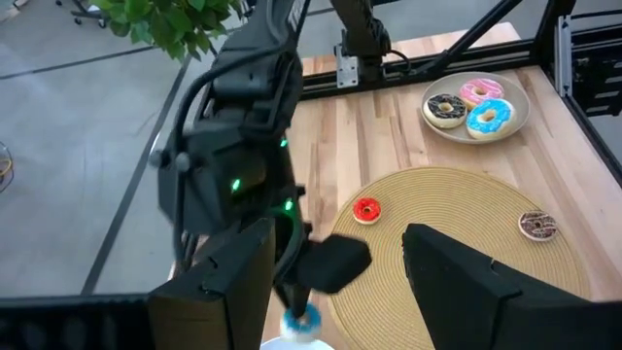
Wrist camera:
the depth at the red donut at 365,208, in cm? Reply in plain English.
The estimated depth of the red donut at 365,208 from the camera is 55.1 cm.
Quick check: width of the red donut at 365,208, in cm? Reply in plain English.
For the red donut at 365,208, the width is 4.6 cm.
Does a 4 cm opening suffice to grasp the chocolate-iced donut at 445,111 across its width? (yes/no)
No
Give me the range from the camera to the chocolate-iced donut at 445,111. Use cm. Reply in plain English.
The distance between the camera and the chocolate-iced donut at 445,111 comes out to 61.8 cm.
